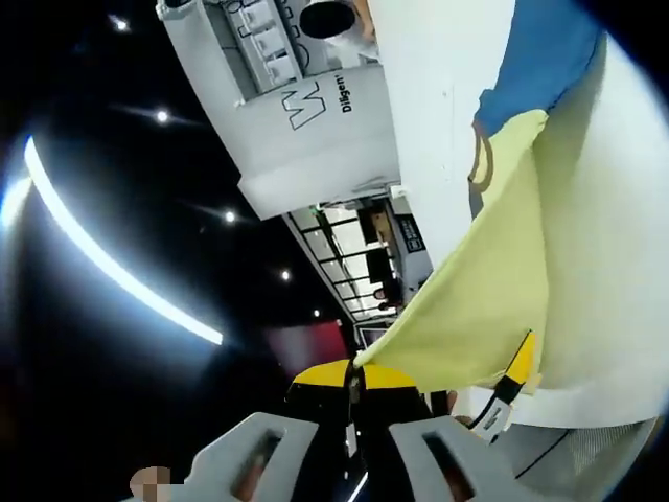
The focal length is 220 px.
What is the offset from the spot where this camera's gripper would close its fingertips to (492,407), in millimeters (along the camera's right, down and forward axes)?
(128, 84, 14)

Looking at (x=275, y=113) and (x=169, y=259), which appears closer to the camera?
(x=169, y=259)

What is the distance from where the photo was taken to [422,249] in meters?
2.38

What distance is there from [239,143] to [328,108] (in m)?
1.27

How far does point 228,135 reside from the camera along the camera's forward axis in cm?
229.8

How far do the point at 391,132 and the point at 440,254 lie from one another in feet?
7.55

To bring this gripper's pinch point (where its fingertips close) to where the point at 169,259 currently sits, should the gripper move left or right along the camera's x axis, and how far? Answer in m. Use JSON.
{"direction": "left", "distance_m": 1.911}

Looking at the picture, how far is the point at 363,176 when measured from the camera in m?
2.72

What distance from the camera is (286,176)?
268.6 centimetres

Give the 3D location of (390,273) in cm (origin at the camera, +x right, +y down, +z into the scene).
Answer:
(63.6, 17.6, 315.8)

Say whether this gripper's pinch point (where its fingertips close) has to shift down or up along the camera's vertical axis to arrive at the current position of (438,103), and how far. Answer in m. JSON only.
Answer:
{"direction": "up", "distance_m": 0.431}

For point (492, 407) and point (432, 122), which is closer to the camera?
point (492, 407)

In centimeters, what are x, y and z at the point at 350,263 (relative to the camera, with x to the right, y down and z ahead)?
(9.9, 4.0, 517.6)

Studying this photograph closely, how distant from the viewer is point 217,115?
6.703ft

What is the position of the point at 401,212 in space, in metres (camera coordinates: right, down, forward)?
(0.695, -0.608, 2.669)

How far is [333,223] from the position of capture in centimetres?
430.1

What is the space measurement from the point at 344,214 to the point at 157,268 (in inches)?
129.08

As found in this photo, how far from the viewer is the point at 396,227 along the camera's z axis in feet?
8.41

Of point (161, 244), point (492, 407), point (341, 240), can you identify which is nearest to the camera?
point (492, 407)

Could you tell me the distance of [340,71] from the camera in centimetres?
181.2

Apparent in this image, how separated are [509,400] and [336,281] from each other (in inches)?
220.68

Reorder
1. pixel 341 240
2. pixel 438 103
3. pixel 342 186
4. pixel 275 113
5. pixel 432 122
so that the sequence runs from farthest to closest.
pixel 341 240 > pixel 342 186 > pixel 275 113 > pixel 432 122 > pixel 438 103

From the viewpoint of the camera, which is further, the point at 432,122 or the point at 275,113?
the point at 275,113

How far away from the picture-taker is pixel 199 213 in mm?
2286

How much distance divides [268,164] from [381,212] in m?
1.67

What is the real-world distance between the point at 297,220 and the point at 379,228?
2.05 meters

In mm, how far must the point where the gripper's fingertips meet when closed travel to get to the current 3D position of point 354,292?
6018
